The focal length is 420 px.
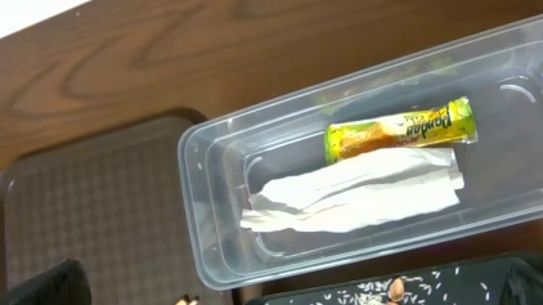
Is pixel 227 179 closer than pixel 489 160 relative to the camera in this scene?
No

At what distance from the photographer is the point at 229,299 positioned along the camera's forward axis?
1.366ft

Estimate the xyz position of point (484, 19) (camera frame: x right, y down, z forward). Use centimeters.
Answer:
(20.2, -12.5, 38.3)

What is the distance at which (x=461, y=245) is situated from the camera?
36.0cm

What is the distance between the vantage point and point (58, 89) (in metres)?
0.531

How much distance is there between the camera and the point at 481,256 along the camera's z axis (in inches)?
13.89

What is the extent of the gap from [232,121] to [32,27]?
0.374 m

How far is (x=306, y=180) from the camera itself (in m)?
0.384

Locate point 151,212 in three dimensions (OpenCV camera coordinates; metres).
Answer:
(-0.130, 0.066, 0.460)

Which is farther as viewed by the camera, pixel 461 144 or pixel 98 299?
pixel 98 299

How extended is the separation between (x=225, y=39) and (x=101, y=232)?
0.844ft

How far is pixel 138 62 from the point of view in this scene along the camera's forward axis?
19.63 inches

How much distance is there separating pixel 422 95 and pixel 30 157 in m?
0.467

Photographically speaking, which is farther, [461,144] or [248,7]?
[248,7]

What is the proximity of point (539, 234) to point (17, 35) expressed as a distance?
651mm

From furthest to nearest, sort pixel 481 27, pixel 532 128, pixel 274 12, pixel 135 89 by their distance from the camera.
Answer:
pixel 135 89 → pixel 274 12 → pixel 481 27 → pixel 532 128

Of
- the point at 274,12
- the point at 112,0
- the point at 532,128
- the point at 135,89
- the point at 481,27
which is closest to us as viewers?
the point at 532,128

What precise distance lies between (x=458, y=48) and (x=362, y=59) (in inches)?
4.25

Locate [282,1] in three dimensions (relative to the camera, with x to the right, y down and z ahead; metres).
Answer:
(0.013, -0.164, 0.452)

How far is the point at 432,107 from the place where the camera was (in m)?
0.377

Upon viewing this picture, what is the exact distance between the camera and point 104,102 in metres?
0.505

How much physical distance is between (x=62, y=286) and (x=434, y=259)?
341 millimetres

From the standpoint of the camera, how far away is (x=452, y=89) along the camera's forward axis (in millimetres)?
372
